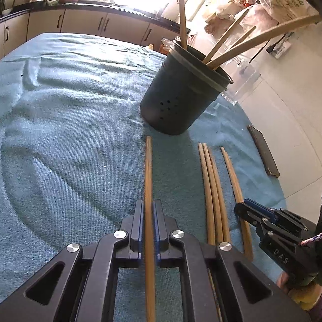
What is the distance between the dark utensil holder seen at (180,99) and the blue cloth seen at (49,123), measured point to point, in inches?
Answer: My estimate is 5.4 inches.
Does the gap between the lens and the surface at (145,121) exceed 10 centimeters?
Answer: Yes.
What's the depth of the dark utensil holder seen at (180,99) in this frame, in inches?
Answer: Looks like 5.8 inches.
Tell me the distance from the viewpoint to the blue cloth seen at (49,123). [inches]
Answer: Around 4.8 inches.
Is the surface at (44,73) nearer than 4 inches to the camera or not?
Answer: No.
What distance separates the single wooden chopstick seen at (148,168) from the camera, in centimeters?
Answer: I'd say 14.6 centimeters.
